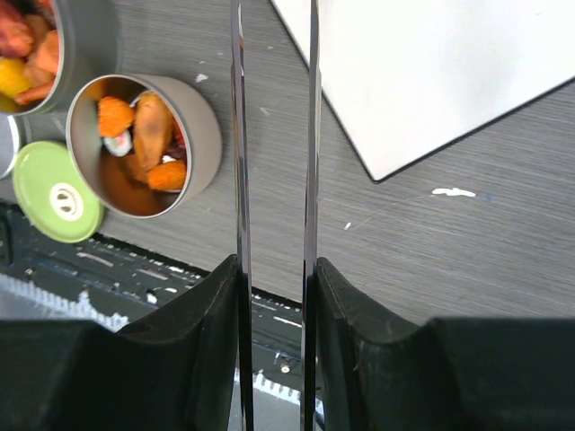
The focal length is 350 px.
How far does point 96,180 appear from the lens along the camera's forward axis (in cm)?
31.3

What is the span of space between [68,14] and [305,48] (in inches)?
7.15

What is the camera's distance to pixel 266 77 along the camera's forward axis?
0.29 meters

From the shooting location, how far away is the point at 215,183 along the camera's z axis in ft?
1.12

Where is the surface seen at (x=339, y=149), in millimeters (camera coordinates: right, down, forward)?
(48, -59, 298)

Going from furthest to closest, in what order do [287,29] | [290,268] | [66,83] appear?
[290,268] → [66,83] → [287,29]

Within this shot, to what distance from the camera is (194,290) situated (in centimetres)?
10.1

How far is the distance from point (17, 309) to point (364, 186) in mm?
509

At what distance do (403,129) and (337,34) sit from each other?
0.09 meters

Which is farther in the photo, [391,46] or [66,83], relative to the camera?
[66,83]

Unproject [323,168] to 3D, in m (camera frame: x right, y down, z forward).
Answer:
(0.036, -0.045, 0.307)

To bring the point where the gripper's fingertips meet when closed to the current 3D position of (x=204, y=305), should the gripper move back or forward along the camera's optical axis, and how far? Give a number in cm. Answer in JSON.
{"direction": "back", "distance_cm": 6.0}

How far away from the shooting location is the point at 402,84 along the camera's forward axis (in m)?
0.26

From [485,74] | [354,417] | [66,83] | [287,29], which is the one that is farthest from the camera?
[66,83]

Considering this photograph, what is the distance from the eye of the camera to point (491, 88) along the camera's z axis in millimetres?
240

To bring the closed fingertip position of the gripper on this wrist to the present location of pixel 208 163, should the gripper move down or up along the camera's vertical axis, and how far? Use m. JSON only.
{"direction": "up", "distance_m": 0.065}

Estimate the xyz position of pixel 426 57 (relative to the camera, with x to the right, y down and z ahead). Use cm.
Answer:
(10.1, -11.4, 24.6)

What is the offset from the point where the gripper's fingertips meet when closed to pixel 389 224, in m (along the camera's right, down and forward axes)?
(0.096, -0.014, 0.159)

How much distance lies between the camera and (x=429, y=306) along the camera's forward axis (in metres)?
0.33

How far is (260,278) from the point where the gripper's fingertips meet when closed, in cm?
22.1

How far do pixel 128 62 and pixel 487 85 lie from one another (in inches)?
11.83

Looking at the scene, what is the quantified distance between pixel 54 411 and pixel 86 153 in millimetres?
327

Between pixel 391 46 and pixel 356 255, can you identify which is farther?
pixel 356 255

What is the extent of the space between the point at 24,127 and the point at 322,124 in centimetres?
32.5

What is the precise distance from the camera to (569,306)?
0.29 m

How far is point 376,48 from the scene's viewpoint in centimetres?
25.2

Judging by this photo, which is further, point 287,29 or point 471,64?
point 287,29
